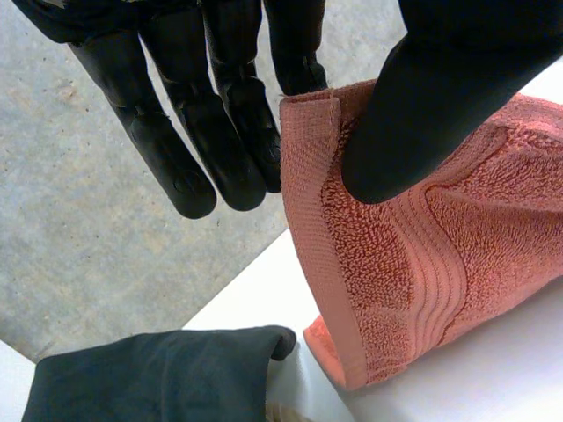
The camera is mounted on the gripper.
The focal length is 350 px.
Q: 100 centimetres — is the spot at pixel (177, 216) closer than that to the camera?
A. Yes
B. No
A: A. Yes
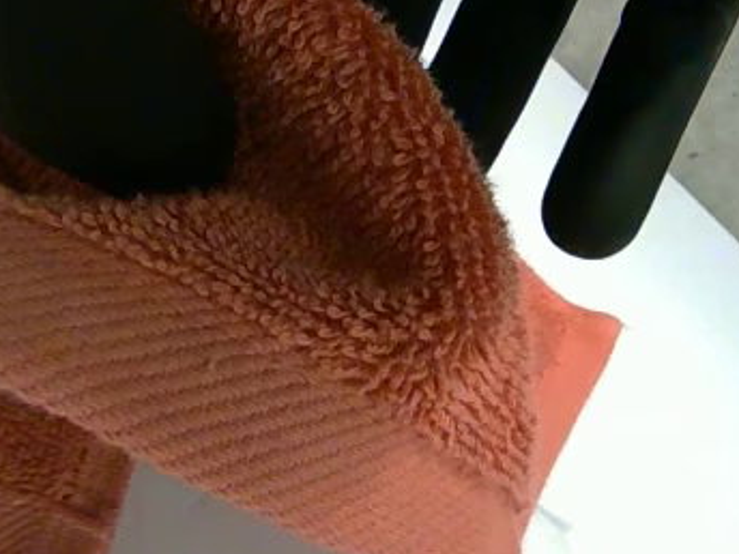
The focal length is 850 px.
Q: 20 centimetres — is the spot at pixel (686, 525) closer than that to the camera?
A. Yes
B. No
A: B. No
